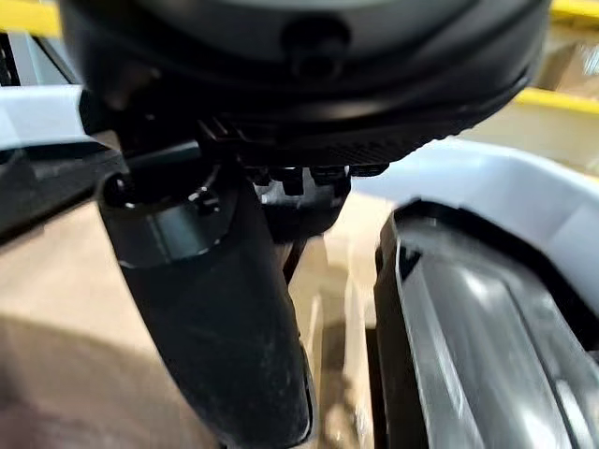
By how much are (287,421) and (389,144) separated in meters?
0.082

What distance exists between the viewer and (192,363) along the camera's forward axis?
6.3 centimetres

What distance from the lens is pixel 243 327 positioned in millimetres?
63

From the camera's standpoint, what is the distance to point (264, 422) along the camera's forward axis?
7.9 centimetres

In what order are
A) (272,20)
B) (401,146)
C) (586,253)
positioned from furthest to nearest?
(586,253) > (401,146) > (272,20)

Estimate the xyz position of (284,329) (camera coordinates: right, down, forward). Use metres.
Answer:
(-0.004, 0.024, 0.070)

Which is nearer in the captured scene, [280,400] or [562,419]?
[280,400]

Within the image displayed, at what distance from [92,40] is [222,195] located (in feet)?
0.104

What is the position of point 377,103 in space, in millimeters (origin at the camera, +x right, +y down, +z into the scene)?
(15, -24, 53)

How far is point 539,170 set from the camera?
0.664 ft

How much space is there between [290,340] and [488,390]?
0.109 metres

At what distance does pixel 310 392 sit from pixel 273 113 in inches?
3.30

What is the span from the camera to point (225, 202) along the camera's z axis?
55 millimetres

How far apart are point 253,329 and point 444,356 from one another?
0.343 feet

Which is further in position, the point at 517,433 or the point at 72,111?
the point at 72,111

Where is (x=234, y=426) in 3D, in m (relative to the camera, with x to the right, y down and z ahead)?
(-0.017, 0.052, 0.075)

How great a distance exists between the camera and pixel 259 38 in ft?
0.148

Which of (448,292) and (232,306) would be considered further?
(448,292)

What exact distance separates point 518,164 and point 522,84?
21.2 centimetres

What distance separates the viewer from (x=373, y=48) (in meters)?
0.046

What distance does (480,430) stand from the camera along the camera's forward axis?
0.113 m

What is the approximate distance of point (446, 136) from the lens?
6.3 centimetres

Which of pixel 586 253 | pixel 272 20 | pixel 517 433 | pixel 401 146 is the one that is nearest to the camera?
pixel 272 20
